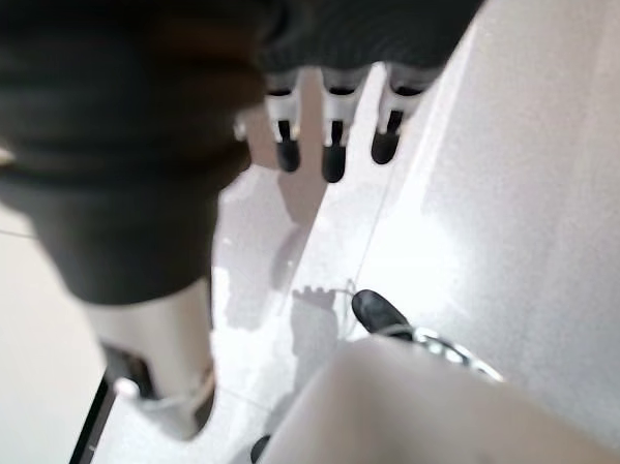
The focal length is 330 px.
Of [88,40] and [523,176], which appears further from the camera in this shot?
[523,176]

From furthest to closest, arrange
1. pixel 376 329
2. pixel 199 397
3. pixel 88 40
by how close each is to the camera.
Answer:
pixel 376 329, pixel 199 397, pixel 88 40

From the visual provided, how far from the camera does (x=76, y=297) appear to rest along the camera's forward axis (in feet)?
0.305

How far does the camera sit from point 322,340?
0.657 meters

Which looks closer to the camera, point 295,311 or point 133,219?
point 133,219

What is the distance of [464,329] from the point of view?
2.062 feet

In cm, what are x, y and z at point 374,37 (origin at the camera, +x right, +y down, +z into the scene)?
(1.4, -4.4, 7.8)

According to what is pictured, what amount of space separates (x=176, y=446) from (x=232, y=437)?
13.8 cm

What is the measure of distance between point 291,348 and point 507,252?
0.471 metres

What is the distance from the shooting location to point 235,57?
0.062 metres

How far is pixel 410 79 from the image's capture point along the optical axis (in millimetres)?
102

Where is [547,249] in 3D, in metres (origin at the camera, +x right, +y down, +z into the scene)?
(0.457, 0.035, 0.662)

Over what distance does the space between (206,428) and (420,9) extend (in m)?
0.800

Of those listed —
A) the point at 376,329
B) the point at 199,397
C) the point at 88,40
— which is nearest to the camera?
the point at 88,40

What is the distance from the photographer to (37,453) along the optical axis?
1.586 ft

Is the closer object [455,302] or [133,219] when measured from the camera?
[133,219]

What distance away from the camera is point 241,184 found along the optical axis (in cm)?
77.5

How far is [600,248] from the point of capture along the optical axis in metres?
0.652

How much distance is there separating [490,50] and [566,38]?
0.161 metres

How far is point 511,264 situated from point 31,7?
2.482 ft

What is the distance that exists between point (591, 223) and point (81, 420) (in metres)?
1.029

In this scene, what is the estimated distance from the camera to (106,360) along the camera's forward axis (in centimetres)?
11.3

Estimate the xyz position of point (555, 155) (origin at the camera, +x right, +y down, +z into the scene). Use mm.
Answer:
(503, -156, 716)
